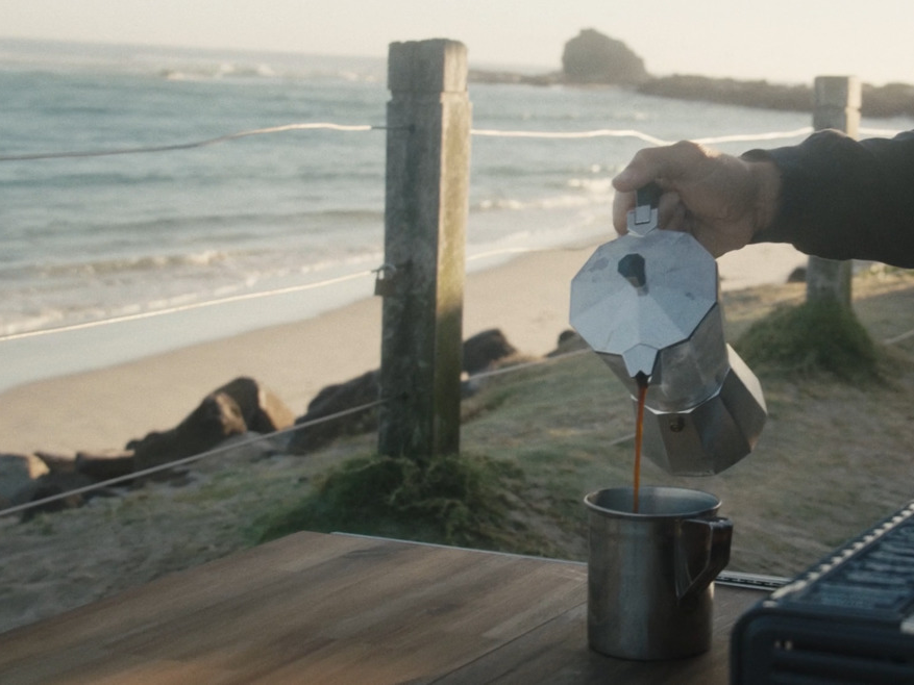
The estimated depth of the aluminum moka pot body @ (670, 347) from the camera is 114.3 cm.
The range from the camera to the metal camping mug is 118.7 cm.
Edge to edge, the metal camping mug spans 7.0 cm.
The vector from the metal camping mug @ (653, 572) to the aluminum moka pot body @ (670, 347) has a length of 13.1 cm.
